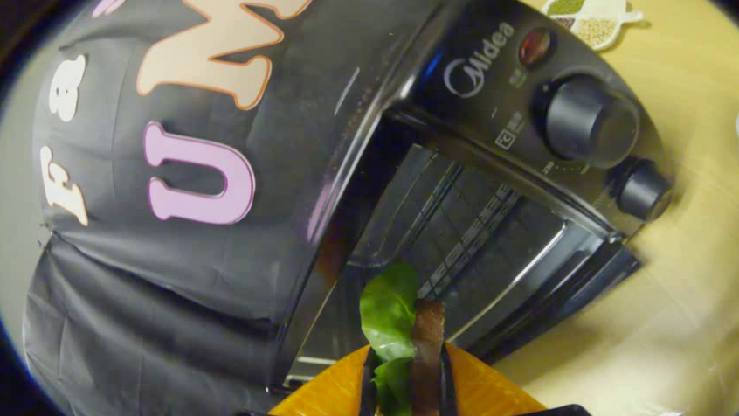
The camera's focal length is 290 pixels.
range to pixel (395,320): 12.4 centimeters
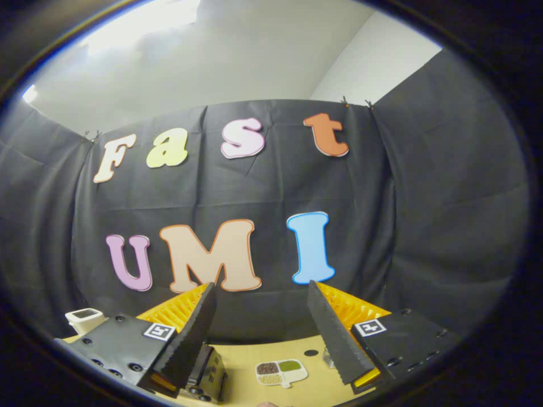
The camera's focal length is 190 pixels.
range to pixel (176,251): 60.7 centimeters
